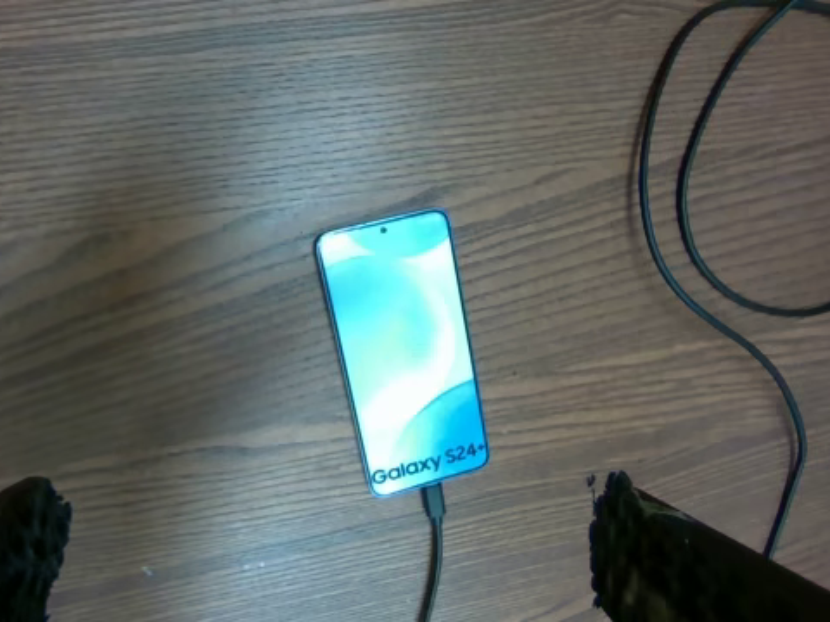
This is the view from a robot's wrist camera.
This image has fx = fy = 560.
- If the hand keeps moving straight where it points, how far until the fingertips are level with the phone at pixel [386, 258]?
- 8.5 in
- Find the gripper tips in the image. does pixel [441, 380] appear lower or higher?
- higher
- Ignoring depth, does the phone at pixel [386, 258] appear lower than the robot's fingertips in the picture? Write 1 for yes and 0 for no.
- 0
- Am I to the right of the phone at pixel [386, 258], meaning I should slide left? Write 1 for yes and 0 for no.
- 0
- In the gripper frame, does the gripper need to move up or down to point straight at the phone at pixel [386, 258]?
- down
